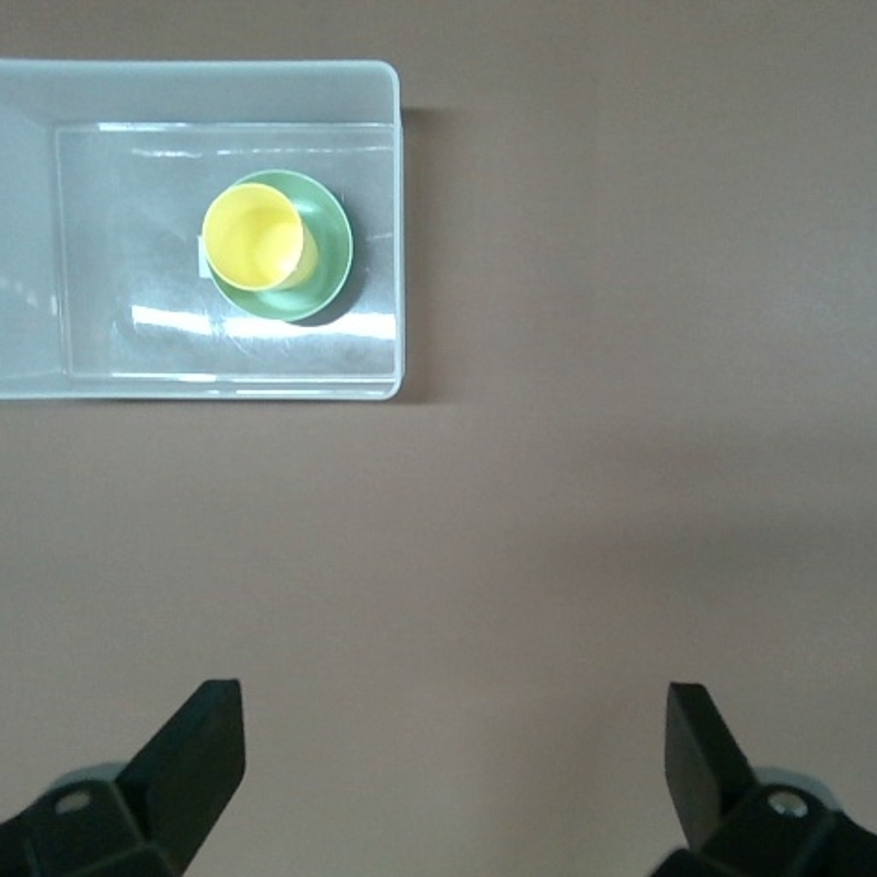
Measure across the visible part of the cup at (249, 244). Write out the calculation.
Real size ≈ 8.0 cm
Edges: (213, 265), (300, 215)
Size in the image = √((300 - 213)² + (265 - 215)²) = 100 px
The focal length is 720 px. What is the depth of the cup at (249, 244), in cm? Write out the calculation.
Distance from the camera = focal length · real size / size in the image = 720 · 8.0 / 100 = 57.6 cm
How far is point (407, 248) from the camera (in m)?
0.619
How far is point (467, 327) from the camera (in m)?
0.626
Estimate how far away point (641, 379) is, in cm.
63.0
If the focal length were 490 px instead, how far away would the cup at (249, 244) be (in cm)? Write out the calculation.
Distance from the camera = focal length · real size / size in the image = 490 · 8.0 / 100 = 39.2 cm
